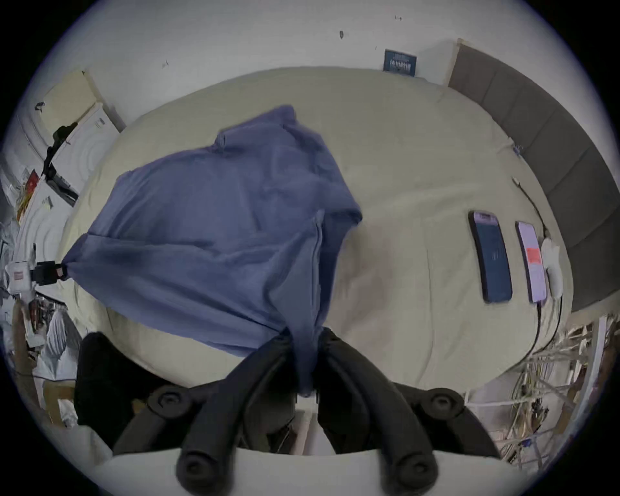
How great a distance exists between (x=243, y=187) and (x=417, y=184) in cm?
26.5

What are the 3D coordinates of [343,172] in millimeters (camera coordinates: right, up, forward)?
(50, 112, 256)

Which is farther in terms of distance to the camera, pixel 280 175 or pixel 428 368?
pixel 280 175

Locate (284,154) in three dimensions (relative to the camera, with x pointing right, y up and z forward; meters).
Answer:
(-0.040, 0.149, 0.265)

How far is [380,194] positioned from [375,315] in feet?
0.53

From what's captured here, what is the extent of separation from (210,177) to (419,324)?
37.1cm

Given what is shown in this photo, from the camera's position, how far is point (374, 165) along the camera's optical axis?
25.8 centimetres

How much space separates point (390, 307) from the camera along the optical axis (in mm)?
185

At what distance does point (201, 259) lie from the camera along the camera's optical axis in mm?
204

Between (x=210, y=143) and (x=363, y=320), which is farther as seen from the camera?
(x=210, y=143)

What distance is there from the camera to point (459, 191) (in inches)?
9.21

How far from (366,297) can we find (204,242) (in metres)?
0.22

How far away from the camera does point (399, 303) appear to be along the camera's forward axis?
0.19 metres

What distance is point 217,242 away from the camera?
22.0 centimetres

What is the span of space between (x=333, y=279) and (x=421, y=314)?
11.3cm

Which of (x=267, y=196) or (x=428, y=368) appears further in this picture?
(x=267, y=196)

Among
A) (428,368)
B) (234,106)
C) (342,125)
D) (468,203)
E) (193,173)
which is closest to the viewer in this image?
(428,368)

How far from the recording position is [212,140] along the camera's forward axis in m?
0.32

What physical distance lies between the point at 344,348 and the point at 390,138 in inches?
13.92

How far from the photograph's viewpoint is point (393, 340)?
0.17 m

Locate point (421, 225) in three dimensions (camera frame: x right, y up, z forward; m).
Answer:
(0.151, 0.031, 0.218)

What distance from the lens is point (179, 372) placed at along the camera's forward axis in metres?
0.17

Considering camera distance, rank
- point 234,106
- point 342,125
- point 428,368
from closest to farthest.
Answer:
point 428,368 < point 342,125 < point 234,106
